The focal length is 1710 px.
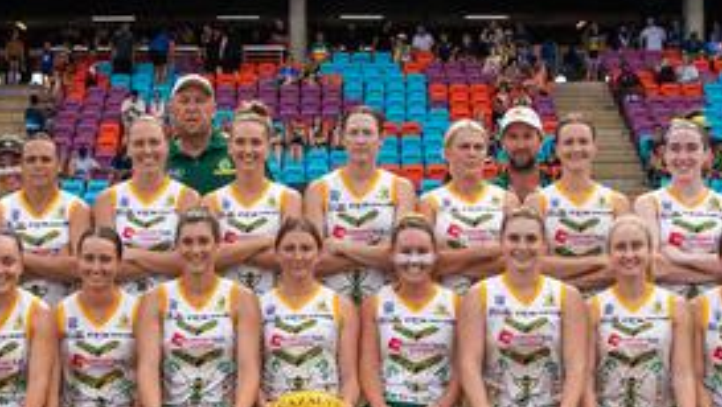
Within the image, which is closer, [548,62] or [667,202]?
[667,202]

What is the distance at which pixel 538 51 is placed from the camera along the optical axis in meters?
30.1

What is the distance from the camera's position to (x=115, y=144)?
80.4ft

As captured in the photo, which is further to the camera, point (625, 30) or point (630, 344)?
point (625, 30)

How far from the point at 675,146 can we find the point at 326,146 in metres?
15.9

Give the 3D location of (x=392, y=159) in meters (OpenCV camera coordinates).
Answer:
(0.44, -0.61, 23.78)

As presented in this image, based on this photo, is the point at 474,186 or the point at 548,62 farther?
the point at 548,62

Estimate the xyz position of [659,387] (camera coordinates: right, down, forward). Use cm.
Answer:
(130, 80, 754)

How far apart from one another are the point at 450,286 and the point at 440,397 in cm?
86

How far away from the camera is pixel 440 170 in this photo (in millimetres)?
23173

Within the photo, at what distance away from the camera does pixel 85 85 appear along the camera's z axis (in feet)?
93.0

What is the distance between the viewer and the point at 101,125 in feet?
84.0

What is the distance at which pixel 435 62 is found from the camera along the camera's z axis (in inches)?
1178

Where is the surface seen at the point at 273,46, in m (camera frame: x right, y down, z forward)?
(-1.60, -2.89, 31.34)

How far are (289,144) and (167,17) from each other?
47.6 ft

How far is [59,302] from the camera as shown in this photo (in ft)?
25.6

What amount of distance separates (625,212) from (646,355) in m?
0.93

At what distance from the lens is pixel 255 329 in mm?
7443

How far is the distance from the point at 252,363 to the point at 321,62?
72.5 feet

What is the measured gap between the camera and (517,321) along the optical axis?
7462mm

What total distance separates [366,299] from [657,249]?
1.52 metres
